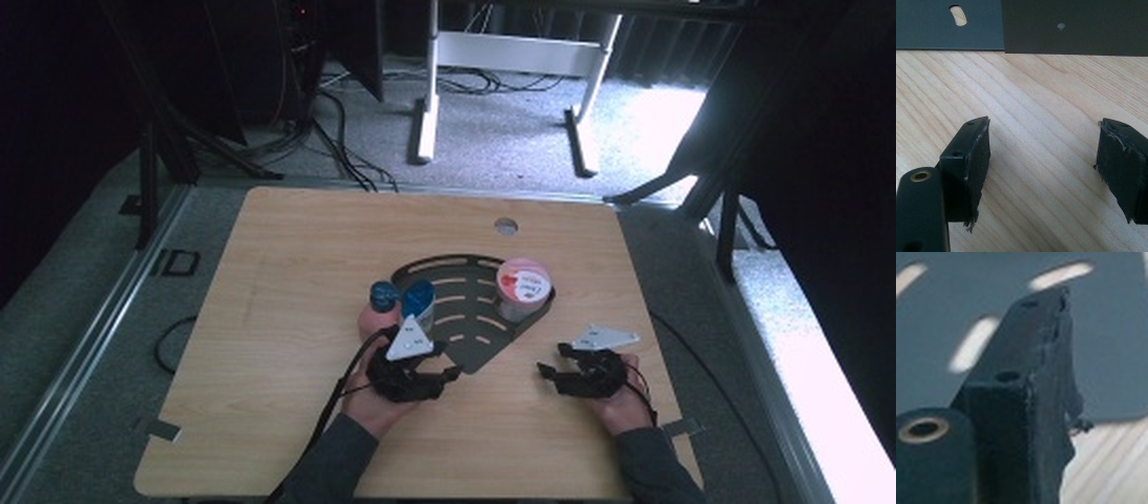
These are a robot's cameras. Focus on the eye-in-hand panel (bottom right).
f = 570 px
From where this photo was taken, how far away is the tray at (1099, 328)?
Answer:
Approx. 20.5 centimetres.
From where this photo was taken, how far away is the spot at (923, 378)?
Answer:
Approx. 19.9 centimetres.
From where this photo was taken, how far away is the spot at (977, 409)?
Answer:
Approx. 7.6 centimetres.
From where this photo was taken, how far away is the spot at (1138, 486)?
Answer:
Approx. 17.2 centimetres.
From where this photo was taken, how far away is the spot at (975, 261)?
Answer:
Approx. 22.8 centimetres.
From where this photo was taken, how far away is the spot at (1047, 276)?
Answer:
Approx. 22.1 centimetres.
